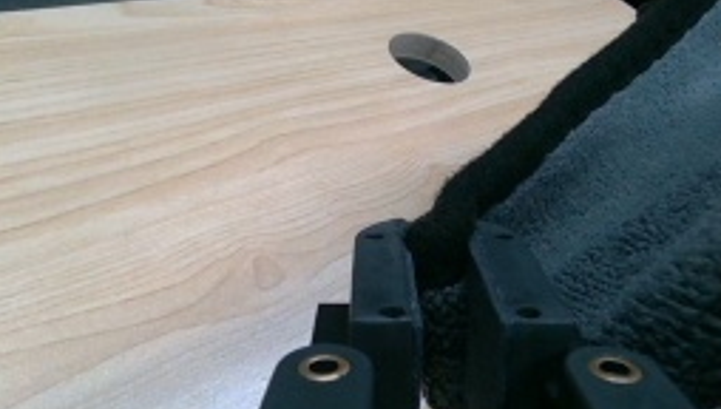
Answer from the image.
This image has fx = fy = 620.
Prompt: From this vantage point, how far off is the table at column 55, row 183 (centimeters)?
Response: 22.5

Prompt: Find the distance between pixel column 9, row 86 and the camera. Measure in centimeters.
Response: 25.4

Prompt: Estimate the camera's range to pixel column 563, row 41. Measure in centimeters.
Response: 43.1

Prompt: What's the distance from my viewpoint to pixel column 378, row 240 (centimeters)?
Response: 9.9

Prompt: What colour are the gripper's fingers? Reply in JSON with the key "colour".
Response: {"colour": "black"}

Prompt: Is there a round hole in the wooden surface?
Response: Yes, there is a round hole in the wooden surface.

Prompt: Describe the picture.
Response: A black two-fingered gripper is at the dark edge of a fluffy grey-blue cloth lying on a light wood-grain surface that has a round hole in it.

